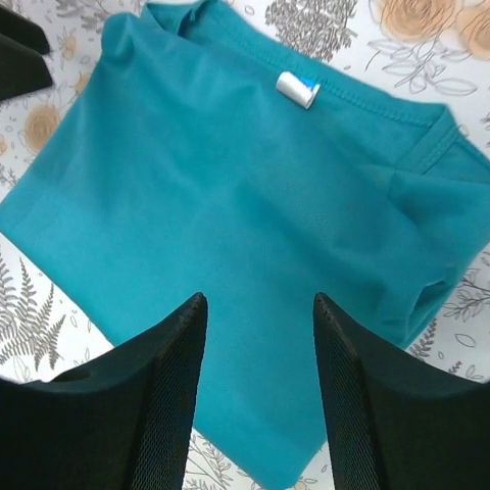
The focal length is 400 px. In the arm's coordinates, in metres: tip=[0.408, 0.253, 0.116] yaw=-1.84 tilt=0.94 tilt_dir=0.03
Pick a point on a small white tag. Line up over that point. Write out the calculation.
Small white tag: pixel (293, 87)
Where the gripper would land: (309, 286)
Gap right in the image ≈ -0.014 m
Gap up in the image ≈ 0.115 m
Image right, in the arm's axes = (cos(yaw), sin(yaw)) = (cos(-1.84), sin(-1.84)) = (-0.266, -0.964)
Image up, in the arm's axes = (-sin(yaw), cos(yaw)) = (0.964, -0.266)
Move = gap right × image right + gap up × image up = -0.014 × (-0.266, -0.964) + 0.115 × (0.964, -0.266) = (0.115, -0.017) m
Target = tip + move = (0.408, 0.253) + (0.115, -0.017) = (0.523, 0.236) m
Distance to move = √(0.115² + (-0.017)²) = 0.116 m
Already lined up (within 0.02 m)? 0.116 ≥ 0.02, so no
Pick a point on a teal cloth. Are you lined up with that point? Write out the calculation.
Teal cloth: pixel (184, 179)
Where the gripper would land: (309, 286)
Gap right in the image ≈ -0.084 m
Gap up in the image ≈ 0.065 m
Image right, in the arm's axes = (cos(yaw), sin(yaw)) = (cos(-1.84), sin(-1.84)) = (-0.266, -0.964)
Image up, in the arm's axes = (-sin(yaw), cos(yaw)) = (0.964, -0.266)
Move = gap right × image right + gap up × image up = -0.084 × (-0.266, -0.964) + 0.065 × (0.964, -0.266) = (0.085, 0.064) m
Target = tip + move = (0.408, 0.253) + (0.085, 0.064) = (0.493, 0.317) m
Distance to move = √(0.085² + 0.064²) = 0.106 m
Lined up (within 0.02 m)? 0.106 ≥ 0.02, so no
